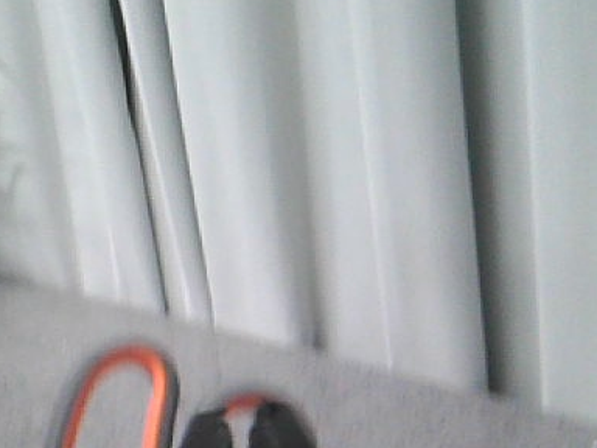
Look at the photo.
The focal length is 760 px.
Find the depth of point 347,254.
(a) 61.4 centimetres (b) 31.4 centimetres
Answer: (a) 61.4 centimetres
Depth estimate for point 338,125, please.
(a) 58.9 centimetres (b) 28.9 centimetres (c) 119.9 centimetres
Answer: (a) 58.9 centimetres
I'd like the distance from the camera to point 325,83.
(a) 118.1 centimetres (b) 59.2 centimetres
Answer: (b) 59.2 centimetres
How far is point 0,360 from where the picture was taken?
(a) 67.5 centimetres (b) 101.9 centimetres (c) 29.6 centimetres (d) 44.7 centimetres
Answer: (a) 67.5 centimetres
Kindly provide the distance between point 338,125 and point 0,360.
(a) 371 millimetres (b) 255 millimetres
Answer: (a) 371 millimetres
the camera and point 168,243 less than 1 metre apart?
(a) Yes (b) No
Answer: (a) Yes
